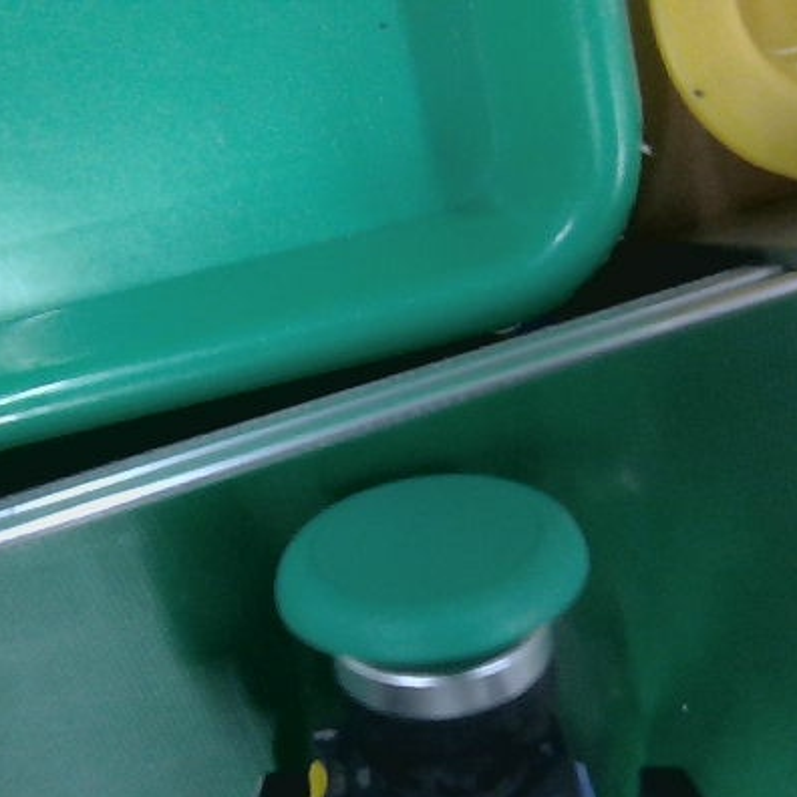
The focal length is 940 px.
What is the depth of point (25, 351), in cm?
18.1
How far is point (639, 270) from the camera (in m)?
0.192
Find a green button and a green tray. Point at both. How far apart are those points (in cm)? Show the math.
Green button: at (427, 572), depth: about 12.1 cm
Green tray: at (47, 220), depth: about 18.4 cm
Offset across the image: about 9.7 cm
Depth offset = 18.4 - 12.1 = 6.3 cm
Straight-line distance = sqrt(offset across the image^2 + depth offset^2) = sqrt(9.7^2 + 6.3^2) = 11.6 cm
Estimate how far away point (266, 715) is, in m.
0.144
